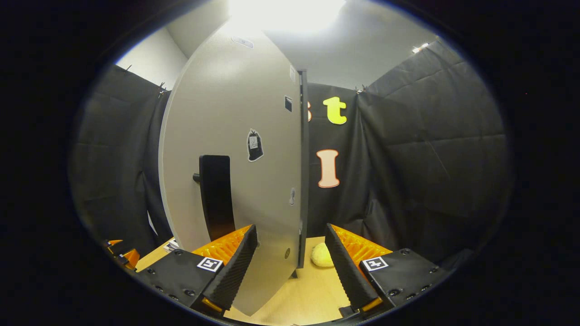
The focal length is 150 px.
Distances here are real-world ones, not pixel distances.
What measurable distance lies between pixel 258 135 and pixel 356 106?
40.76 inches

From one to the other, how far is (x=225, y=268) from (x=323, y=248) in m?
0.59

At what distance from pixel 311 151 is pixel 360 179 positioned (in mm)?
397

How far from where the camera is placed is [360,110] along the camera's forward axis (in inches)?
36.02

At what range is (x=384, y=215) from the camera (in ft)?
2.29

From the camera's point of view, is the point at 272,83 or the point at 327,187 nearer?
the point at 272,83

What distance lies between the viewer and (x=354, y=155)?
0.90 m

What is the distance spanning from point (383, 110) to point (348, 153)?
0.40 m

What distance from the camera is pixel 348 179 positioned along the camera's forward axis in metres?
0.88

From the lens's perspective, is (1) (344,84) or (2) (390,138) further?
(1) (344,84)

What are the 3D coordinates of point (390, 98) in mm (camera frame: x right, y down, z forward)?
(569, -444, 589)

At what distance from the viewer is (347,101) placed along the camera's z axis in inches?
36.73

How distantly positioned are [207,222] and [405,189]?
0.79m

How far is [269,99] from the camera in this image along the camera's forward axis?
0.22 meters

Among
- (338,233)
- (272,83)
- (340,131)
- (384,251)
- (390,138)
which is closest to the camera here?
(384,251)

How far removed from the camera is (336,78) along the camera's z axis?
0.96 m

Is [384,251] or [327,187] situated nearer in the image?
[384,251]

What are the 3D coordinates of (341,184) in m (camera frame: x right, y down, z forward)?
(0.327, 0.128, 0.876)

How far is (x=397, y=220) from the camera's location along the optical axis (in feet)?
1.91

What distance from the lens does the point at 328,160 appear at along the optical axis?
2.857 ft

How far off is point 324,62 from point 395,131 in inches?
38.93

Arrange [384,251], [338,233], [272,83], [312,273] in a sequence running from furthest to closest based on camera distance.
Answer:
[312,273] → [272,83] → [338,233] → [384,251]

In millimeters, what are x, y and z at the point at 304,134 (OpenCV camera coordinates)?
(33, -91, 348)
